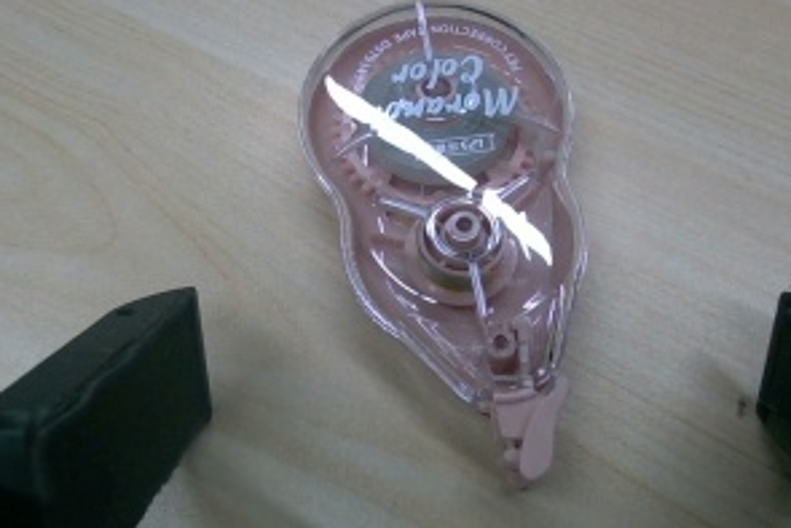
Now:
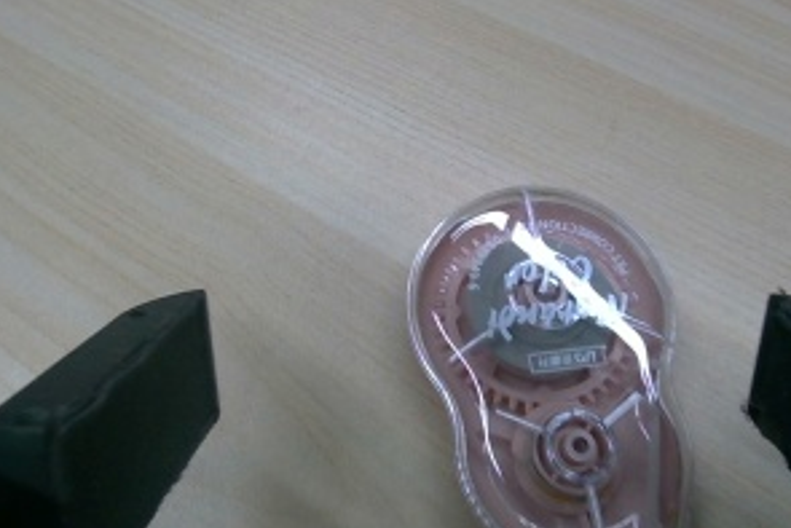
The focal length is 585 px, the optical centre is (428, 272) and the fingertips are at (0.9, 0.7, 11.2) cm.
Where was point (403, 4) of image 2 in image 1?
out of view
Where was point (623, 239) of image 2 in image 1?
[517, 42]
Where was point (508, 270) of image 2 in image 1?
[397, 71]
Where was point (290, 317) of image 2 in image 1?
[189, 150]
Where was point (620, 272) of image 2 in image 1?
[512, 68]
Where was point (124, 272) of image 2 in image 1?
[18, 116]
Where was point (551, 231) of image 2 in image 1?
[442, 34]
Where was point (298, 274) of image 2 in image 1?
[198, 110]
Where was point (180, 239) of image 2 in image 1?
[78, 85]
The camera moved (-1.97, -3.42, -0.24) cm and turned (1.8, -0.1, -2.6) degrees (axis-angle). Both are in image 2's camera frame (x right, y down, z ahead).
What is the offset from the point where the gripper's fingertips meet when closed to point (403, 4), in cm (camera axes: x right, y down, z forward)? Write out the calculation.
Match in image 1: out of view, so can't triangulate
Depth by eye ~ 17.1 cm
Right of the camera = (x - centre x) * depth / focal length = (403 - 428) * 17.1 / 585 = -0.7 cm
Down from the camera = (y - centre y) * depth / focal length = (4 - 272) * 17.1 / 585 = -7.8 cm
Offset = (right, down, depth) - fingertips = (-0.7, -7.8, 17.1) - (0.9, 0.7, 11.2) = (-1.6, -8.5, 5.9) cm
If I closed now, would that point be between the fingertips? no
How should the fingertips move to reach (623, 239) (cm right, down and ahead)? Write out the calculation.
Match in image 1: (517, 42)
Lens distortion: small
Corrected for the turn = (517, 42) rotated by (-1.8, 0.1, 2.6) degrees = (527, 67)
Disparity in y = 67 - 239 = -172 px
Pixels from centre = 67 - 272 = -205 px
Depth = (focal length * move down - pixels from centre * move ahead) / disparity = (585 * (-3.42) - (-205) * (-0.24)) / (-172) = (-2000.7 - 49.2) / (-172) = -2049.9 / (-172) = 11.9 cm
Right of the camera = (x - centre x) * depth / focal length = (623 - 428) * 11.9 / 585 = 4.0 cm
Down from the camera = (y - centre y) * depth / focal length = (239 - 272) * 11.9 / 585 = -0.7 cm
Offset = (right, down, depth) - fingertips = (4.0, -0.7, 11.9) - (0.9, 0.7, 11.2) = (3.1, -1.4, 0.7) cm
If I closed now, would that point be between the fingertips? maybe
